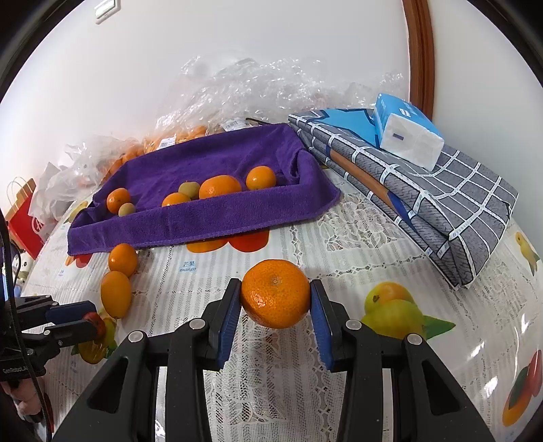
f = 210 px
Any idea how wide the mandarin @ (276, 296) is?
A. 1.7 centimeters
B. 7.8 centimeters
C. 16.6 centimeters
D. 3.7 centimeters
D
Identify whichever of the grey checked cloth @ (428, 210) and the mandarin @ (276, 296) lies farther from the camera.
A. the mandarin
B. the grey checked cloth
B
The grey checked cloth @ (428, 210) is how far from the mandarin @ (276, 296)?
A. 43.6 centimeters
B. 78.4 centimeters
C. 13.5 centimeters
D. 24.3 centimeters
C
